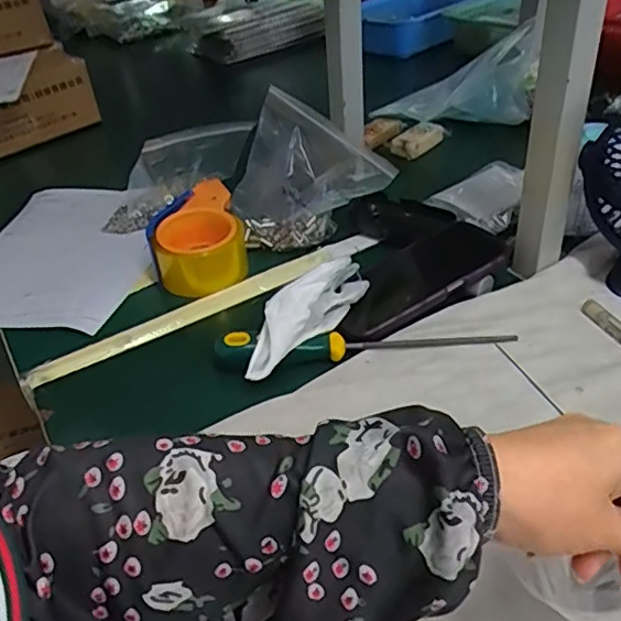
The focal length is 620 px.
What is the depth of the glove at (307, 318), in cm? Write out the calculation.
Opposite edges: (245, 374), (369, 286)
Real size ≈ 13.1 cm
Size in the image = √((369 − 245)² + (374 − 286)²) = 152 px
Depth = focal length × real size / size in the image = 620 × 13.1 / 152 = 53.4 cm
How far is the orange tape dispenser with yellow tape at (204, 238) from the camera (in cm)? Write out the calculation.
Opposite edges: (178, 197), (219, 291)
Real size ≈ 10.8 cm
Size in the image = √((219 − 178)² + (291 − 197)²) = 103 px
Depth = focal length × real size / size in the image = 620 × 10.8 / 103 = 65.0 cm
